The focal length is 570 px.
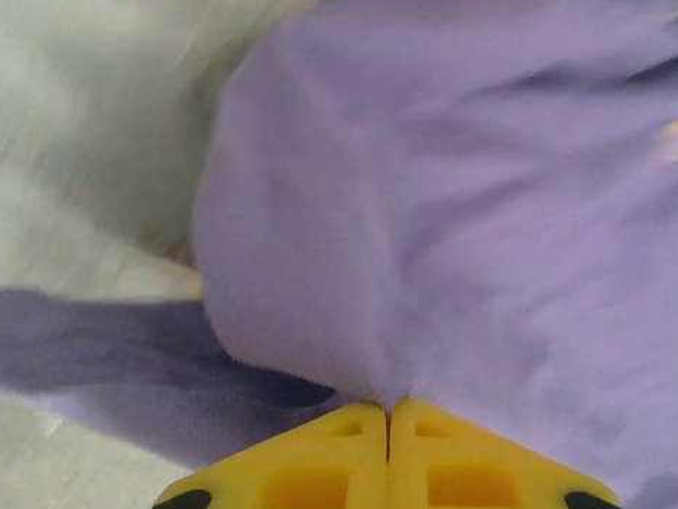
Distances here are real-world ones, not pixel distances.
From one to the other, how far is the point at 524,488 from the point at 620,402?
0.829 ft

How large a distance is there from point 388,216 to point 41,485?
0.148m

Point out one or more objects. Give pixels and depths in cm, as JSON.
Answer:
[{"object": "table", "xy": [39, 61], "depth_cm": 16.5}, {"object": "lavender shirt", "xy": [516, 206], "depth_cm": 22.8}]

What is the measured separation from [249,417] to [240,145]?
0.071 metres

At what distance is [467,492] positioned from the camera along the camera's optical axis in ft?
0.239

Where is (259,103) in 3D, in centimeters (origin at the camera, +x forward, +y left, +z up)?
(16.3, 2.3, 4.4)

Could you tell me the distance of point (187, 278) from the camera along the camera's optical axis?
197 millimetres

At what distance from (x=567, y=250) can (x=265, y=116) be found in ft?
0.503

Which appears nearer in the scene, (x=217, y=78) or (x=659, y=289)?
(x=217, y=78)

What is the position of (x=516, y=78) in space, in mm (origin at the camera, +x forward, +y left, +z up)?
(213, -69, 69)

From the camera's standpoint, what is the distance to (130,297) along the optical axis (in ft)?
0.631

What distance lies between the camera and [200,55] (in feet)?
0.584

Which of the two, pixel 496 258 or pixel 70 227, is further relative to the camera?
pixel 496 258

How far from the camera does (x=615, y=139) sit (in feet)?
0.763

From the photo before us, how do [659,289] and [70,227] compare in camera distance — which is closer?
[70,227]

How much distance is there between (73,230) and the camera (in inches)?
7.10

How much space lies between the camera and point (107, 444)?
0.204 metres

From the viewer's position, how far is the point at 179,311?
0.159 metres
